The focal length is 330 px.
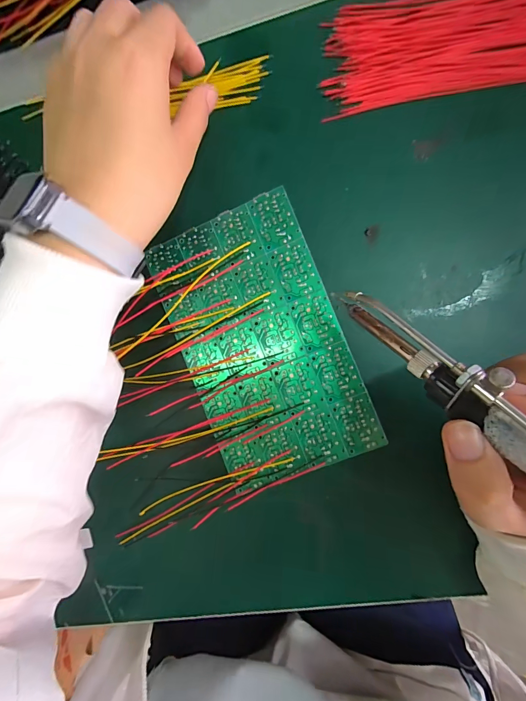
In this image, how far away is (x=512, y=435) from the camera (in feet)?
0.399

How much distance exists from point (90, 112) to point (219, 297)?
0.111m

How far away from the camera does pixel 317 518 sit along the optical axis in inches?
9.03

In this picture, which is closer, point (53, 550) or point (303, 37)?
point (53, 550)

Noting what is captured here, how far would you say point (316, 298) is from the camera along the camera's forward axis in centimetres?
21.0

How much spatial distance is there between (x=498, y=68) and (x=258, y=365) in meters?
0.228

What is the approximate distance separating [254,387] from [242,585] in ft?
0.457

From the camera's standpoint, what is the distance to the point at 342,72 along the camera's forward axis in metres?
0.215

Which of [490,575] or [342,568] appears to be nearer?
[490,575]

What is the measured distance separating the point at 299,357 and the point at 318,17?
0.223 metres

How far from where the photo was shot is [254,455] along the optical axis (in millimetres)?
217

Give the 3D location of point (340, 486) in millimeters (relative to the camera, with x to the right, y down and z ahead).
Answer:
(54, 95, 230)

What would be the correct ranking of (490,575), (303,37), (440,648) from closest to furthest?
(490,575) → (303,37) → (440,648)

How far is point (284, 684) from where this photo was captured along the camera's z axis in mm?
229

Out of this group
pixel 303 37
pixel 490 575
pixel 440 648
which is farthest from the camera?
pixel 440 648

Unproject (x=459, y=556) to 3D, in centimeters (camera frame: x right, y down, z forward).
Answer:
(12.6, 13.2, 21.3)

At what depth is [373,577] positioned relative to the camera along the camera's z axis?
224 mm

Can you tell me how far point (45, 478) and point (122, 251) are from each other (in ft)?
0.383

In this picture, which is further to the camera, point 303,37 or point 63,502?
point 303,37

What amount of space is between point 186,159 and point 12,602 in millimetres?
253

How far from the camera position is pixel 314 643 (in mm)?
298

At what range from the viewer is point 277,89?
222mm

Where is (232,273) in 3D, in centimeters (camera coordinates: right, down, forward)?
(-2.0, -5.0, 21.7)
